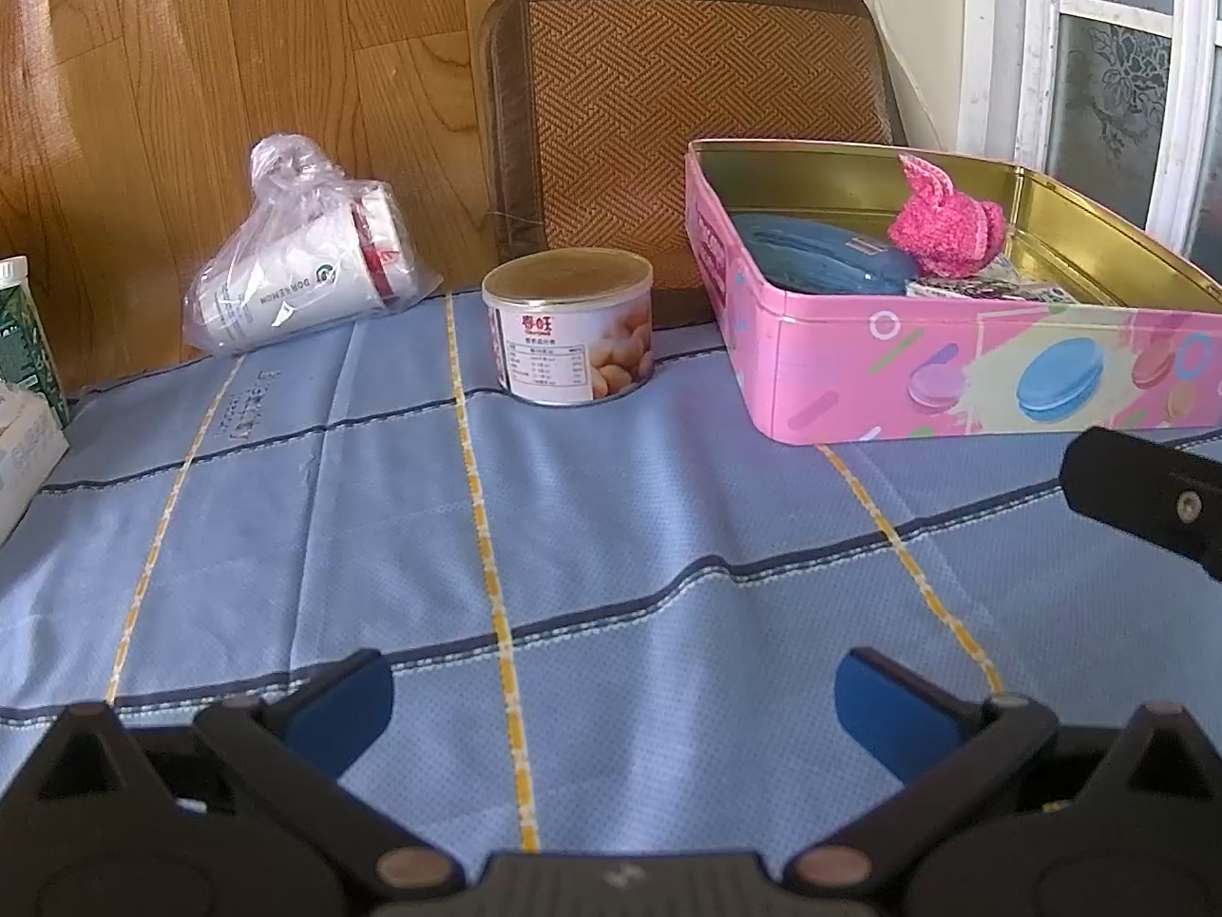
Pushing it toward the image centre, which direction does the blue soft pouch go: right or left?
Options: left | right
left
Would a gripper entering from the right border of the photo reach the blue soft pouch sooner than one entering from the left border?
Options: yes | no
yes
